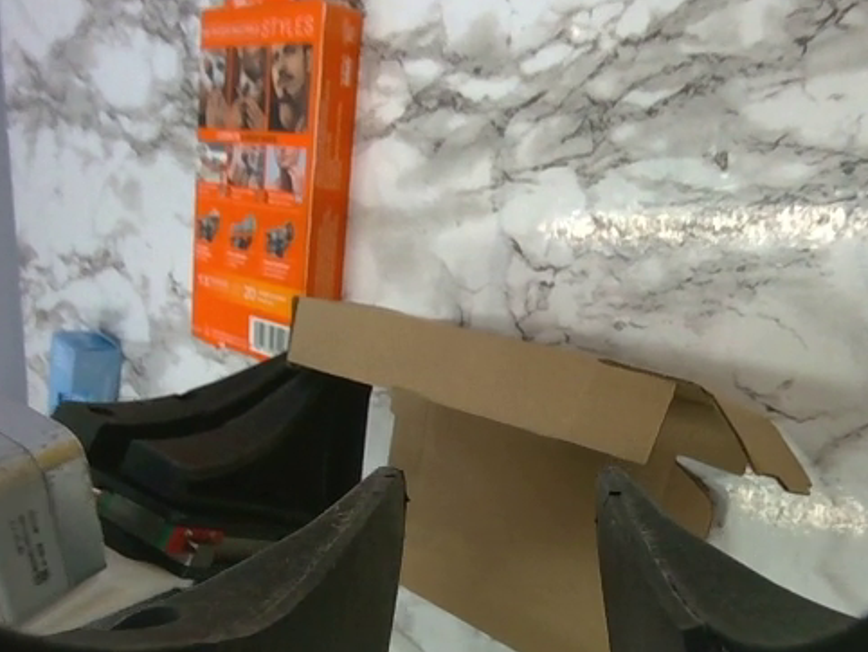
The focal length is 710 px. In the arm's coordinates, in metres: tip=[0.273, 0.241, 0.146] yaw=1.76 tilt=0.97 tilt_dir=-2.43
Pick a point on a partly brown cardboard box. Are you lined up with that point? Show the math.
Partly brown cardboard box: pixel (508, 487)
Going straight down, the gripper lands at: (592, 453)
Gap right in the image ≈ -0.095 m
Gap up in the image ≈ -0.037 m
Image right, in the arm's axes = (cos(yaw), sin(yaw)) = (cos(1.76), sin(1.76)) = (-0.188, 0.982)
Image up, in the arm's axes = (-sin(yaw), cos(yaw)) = (-0.982, -0.188)
Move = gap right * image right + gap up * image up = -0.095 * (-0.188, 0.982) + (-0.037) * (-0.982, -0.188) = (0.054, -0.086) m
Goal = tip + move = (0.273, 0.241) + (0.054, -0.086) = (0.327, 0.155) m
Distance to move = sqrt(0.054^2 + (-0.086)^2) = 0.102 m
Lined up (within 0.02 m)? 0.102 >= 0.02, so no
